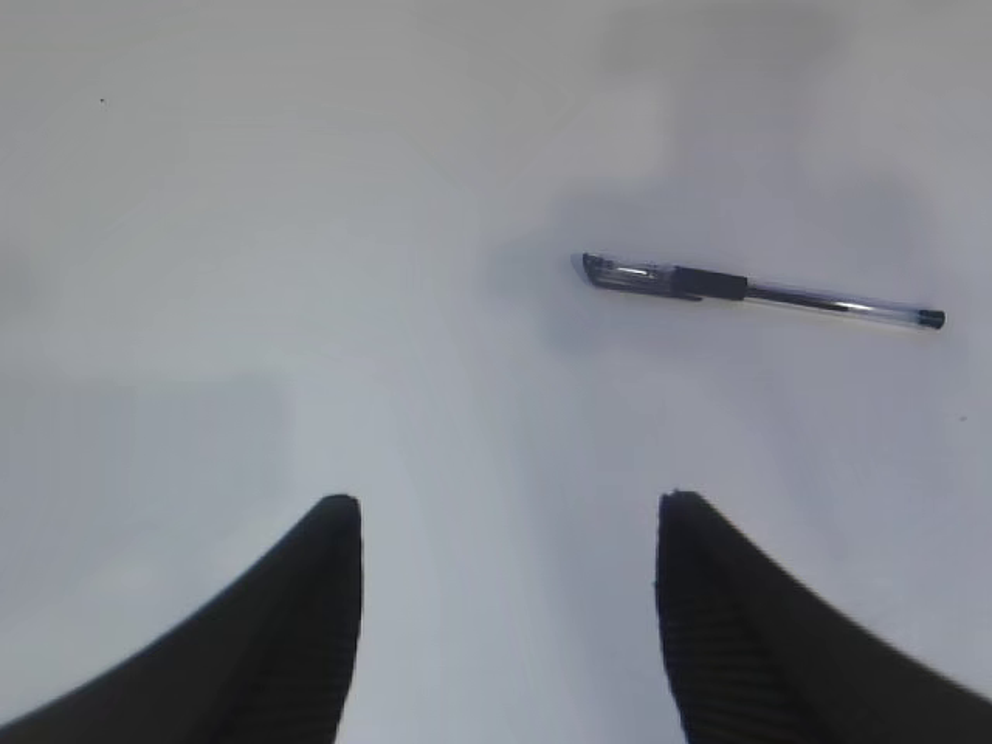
How far forward must the end effector still travel before its fingertips come level with the pen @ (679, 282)?
=> 0.202 m
Which side of the fingers is the pen on, and how far over?
=> 0.072 m right
